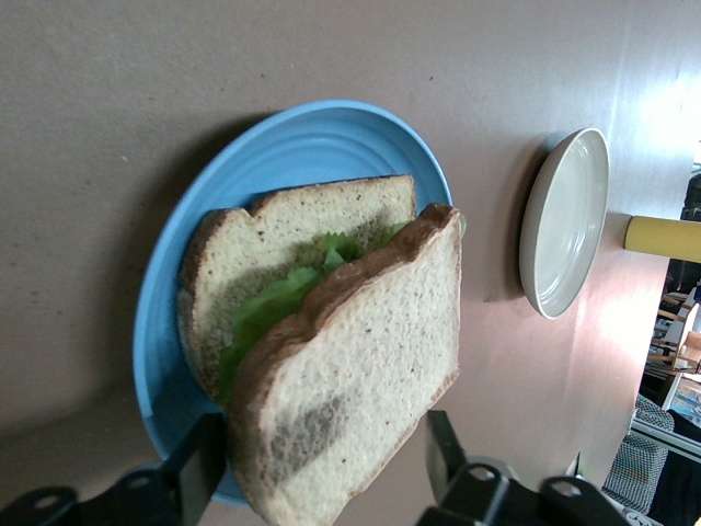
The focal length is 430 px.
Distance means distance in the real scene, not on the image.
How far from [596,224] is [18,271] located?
539 mm

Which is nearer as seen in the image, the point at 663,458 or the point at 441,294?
the point at 441,294

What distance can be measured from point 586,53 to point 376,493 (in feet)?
1.499

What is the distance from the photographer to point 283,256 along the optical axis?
0.187 m

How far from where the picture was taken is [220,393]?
0.566ft

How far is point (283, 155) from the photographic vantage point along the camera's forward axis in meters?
0.185

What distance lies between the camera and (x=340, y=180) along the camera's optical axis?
0.711 feet

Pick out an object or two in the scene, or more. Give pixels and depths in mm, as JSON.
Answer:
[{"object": "top slice", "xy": [351, 384], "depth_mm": 168}, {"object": "green lettuce leaf", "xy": [275, 312], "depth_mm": 171}]

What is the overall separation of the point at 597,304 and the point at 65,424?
0.716 metres

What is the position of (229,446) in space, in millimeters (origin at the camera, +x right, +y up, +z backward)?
(-44, -63, -149)

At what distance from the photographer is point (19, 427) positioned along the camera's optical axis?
14.3 centimetres

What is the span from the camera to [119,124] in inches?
5.74

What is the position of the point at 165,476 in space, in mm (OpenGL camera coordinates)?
(-52, -57, -115)

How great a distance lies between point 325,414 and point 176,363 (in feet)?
0.207

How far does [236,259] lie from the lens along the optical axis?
0.170m

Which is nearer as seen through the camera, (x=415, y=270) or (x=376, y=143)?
(x=415, y=270)

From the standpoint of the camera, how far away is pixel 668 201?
94.7 centimetres

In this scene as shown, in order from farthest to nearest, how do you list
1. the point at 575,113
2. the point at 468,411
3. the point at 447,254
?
the point at 575,113 > the point at 468,411 > the point at 447,254
